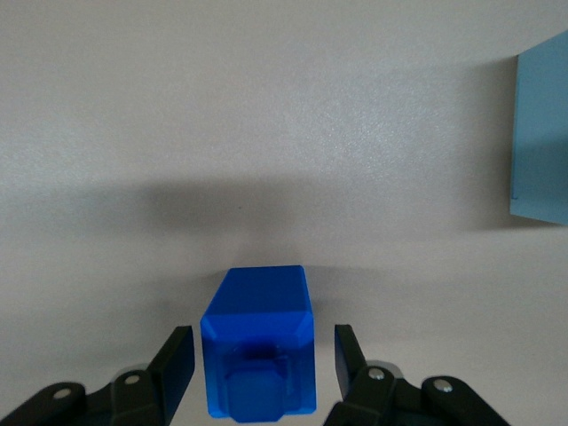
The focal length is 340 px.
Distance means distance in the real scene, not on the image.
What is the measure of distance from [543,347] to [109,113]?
299 millimetres

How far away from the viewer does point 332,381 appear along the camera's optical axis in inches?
8.49

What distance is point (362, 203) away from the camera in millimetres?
200

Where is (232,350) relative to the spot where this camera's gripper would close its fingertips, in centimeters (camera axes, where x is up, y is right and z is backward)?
(-0.2, -1.3, 1.7)

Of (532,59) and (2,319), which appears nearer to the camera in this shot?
(532,59)

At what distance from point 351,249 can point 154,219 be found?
11.7 centimetres

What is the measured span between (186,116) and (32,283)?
137 mm

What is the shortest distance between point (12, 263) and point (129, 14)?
0.523ft

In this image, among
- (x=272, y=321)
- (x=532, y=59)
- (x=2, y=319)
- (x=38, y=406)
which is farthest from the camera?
(x=2, y=319)

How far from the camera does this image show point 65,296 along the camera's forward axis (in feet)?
0.67

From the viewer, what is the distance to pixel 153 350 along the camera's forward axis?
0.21 meters

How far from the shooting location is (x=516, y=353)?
214 mm

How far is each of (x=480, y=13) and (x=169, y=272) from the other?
23.1 centimetres

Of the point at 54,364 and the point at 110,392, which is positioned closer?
the point at 110,392

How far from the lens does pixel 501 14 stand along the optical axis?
0.617 ft

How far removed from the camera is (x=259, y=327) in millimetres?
139

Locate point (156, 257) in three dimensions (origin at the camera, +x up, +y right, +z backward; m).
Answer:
(-0.026, -0.078, -0.203)

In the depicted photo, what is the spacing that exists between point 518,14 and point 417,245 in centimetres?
14.0

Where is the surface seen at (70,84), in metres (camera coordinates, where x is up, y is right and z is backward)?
(0.072, -0.122, -0.189)

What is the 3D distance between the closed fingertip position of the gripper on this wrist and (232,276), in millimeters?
45

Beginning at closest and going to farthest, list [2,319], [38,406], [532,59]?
[38,406] → [532,59] → [2,319]

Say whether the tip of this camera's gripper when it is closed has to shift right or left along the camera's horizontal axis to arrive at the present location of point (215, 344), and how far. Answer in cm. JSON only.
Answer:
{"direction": "left", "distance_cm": 2.0}

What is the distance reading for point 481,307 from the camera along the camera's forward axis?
21.0cm

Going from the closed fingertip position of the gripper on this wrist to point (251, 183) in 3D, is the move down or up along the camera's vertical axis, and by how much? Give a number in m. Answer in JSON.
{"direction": "up", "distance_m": 0.071}

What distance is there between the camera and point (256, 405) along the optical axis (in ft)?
0.43

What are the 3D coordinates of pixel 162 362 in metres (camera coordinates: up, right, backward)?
(-0.051, -0.043, -0.116)
